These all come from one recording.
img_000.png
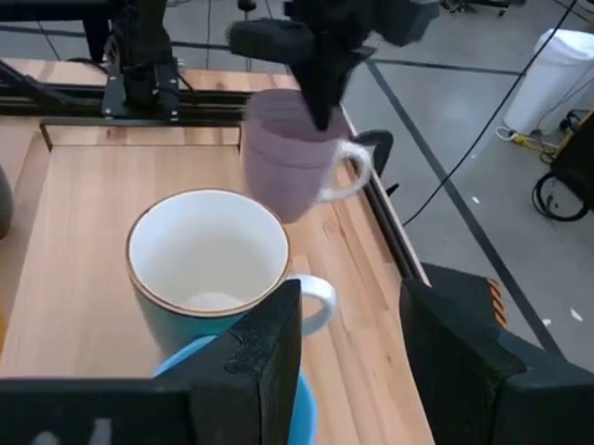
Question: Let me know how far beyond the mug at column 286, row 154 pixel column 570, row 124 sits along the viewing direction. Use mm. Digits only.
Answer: 2245

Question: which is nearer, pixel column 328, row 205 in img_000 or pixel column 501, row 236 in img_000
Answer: pixel column 328, row 205 in img_000

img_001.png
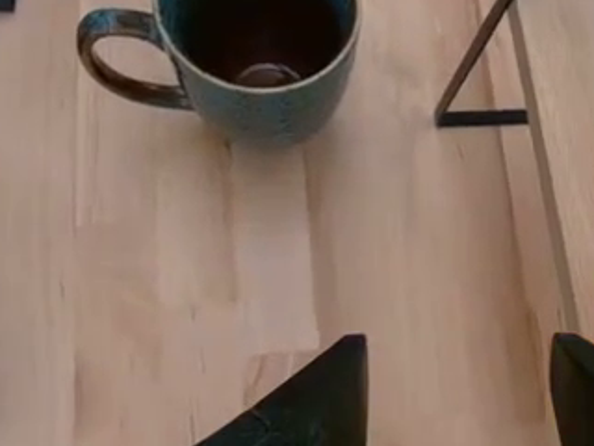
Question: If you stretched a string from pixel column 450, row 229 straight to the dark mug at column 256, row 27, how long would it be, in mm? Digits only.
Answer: 173

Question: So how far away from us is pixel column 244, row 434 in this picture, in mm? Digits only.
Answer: 72

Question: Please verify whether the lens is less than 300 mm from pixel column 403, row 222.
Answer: no

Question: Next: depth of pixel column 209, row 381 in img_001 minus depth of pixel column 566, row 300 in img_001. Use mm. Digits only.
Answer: 127

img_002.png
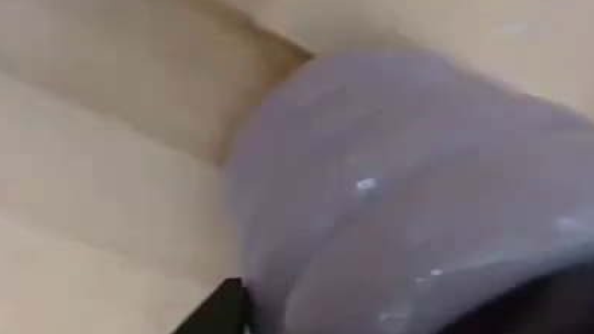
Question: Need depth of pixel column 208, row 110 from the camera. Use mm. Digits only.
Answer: 149

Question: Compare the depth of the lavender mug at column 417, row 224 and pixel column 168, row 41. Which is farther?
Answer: pixel column 168, row 41

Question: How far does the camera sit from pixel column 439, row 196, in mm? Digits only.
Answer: 80

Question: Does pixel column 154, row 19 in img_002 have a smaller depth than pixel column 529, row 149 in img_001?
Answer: yes

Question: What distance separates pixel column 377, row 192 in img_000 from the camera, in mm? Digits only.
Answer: 682

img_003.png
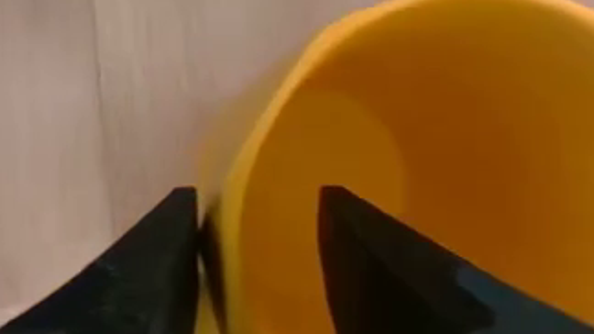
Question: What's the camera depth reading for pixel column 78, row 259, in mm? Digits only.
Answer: 314

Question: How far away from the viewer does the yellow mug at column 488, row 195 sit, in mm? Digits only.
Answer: 156

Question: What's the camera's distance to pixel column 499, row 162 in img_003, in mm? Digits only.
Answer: 150

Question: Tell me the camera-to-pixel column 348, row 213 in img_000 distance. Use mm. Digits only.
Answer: 661

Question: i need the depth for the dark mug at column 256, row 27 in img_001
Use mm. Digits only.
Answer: 379

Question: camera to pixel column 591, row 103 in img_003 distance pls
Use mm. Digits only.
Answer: 127

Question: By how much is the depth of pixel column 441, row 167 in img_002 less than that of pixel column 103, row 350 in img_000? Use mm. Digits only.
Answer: 220

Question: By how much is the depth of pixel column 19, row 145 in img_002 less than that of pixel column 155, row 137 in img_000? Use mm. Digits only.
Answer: 564

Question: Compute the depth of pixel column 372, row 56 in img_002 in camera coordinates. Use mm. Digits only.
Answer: 145

